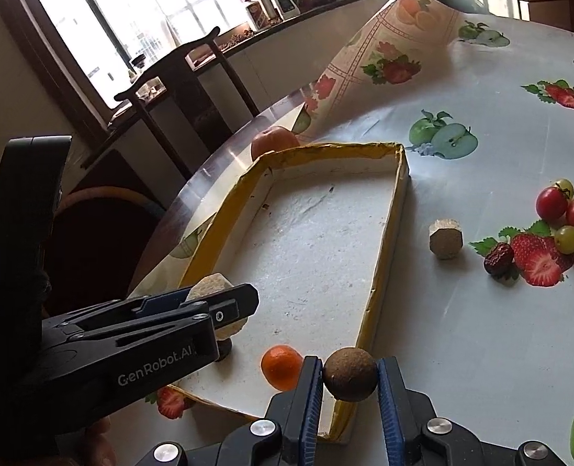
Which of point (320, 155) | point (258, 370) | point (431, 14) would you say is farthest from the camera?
point (431, 14)

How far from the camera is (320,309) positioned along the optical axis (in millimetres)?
268

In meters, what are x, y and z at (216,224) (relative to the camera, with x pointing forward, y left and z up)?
(0.354, 0.079, 0.011)

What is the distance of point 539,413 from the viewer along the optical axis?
131 millimetres

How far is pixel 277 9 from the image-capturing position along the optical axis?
118.3 centimetres

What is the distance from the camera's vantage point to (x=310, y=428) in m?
0.075

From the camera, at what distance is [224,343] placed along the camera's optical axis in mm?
273

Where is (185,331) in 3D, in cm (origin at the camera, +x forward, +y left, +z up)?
(11.0, 3.8, -3.4)

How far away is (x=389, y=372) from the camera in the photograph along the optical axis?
0.313 feet

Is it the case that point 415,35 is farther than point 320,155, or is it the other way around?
point 415,35

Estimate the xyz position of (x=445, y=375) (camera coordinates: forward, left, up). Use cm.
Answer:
(18.5, -10.7, -9.6)

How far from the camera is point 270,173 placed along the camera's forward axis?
16.49 inches

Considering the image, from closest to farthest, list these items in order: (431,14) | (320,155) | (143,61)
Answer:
1. (320,155)
2. (431,14)
3. (143,61)

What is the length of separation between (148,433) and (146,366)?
0.258 meters

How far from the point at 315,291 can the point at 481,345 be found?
15.0cm

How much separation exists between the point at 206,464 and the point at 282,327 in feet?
0.705

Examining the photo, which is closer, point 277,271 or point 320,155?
point 277,271

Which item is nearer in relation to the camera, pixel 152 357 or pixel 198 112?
pixel 152 357

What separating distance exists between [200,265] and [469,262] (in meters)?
0.260

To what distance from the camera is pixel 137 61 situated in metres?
1.065

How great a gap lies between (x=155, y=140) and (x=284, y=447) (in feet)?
4.205

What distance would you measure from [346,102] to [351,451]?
1.512 ft

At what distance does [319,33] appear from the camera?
4.101ft
